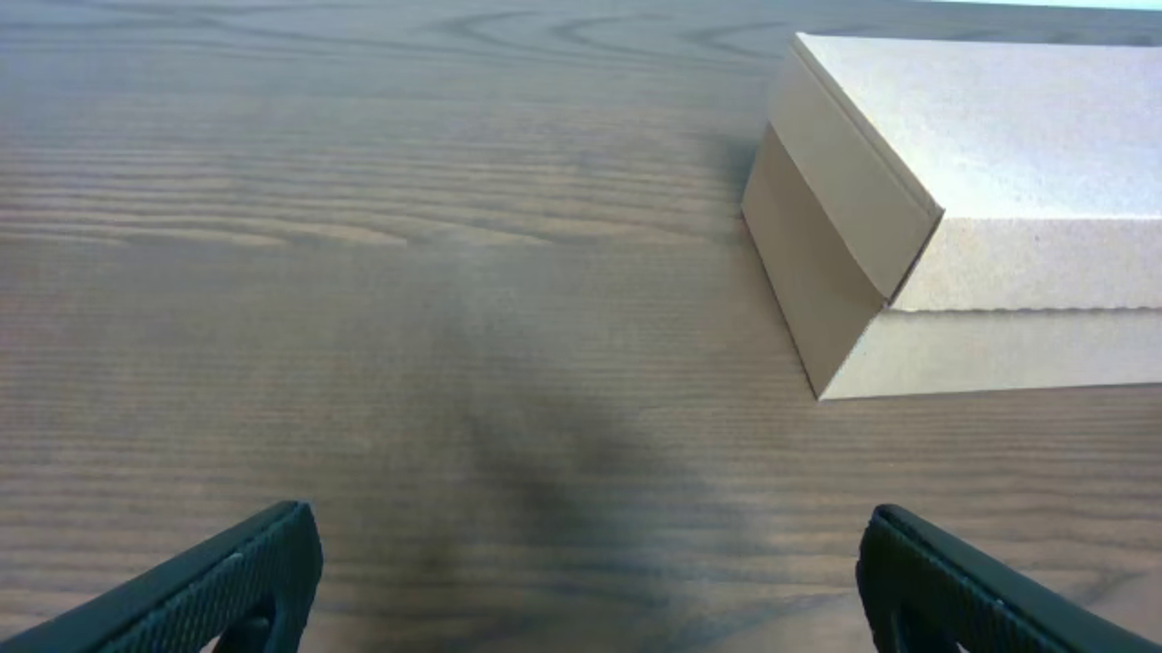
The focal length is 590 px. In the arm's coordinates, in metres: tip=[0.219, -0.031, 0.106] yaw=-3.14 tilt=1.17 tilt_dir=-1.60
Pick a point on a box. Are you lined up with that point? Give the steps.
Box: pixel (954, 196)
Where the gripper would land if lowered straight down: below the image
Error right in the image: about 0.115 m
Error up in the image: about 0.114 m
Image right, in the arm's axes = (cos(yaw), sin(yaw)) = (cos(-3.14), sin(-3.14)) = (-1.000, -0.002)
Image up, in the arm's axes = (-sin(yaw), cos(yaw)) = (0.002, -1.000)
Move = error right * image right + error up * image up = 0.115 * (-1.000, -0.002) + 0.114 * (0.002, -1.000) = (-0.115, -0.114) m
Goal = tip + move = (0.219, -0.031) + (-0.115, -0.114) = (0.104, -0.145) m
Distance to move = sqrt((-0.115)^2 + (-0.114)^2) = 0.162 m
Lined up (within 0.02 m)? 0.162 >= 0.02, so no
